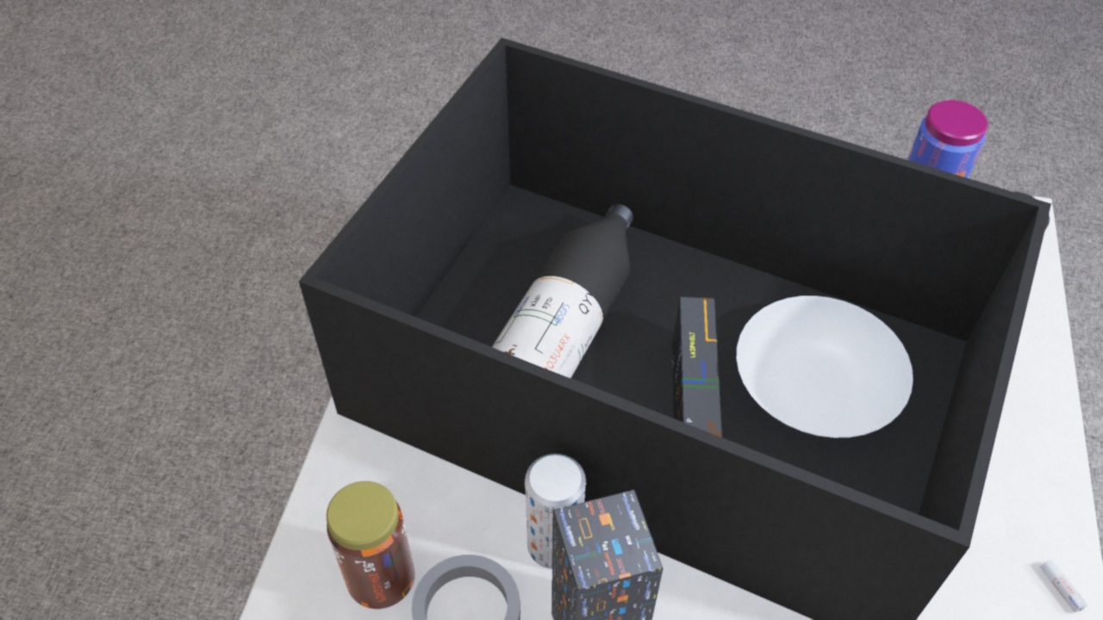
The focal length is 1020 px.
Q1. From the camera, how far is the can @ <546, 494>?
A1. 88.3 cm.

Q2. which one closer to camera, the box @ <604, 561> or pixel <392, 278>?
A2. Closer: the box @ <604, 561>

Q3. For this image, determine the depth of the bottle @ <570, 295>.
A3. About 108.1 cm from the camera.

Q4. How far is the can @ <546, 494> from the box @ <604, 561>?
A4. I'd say 12.8 cm.

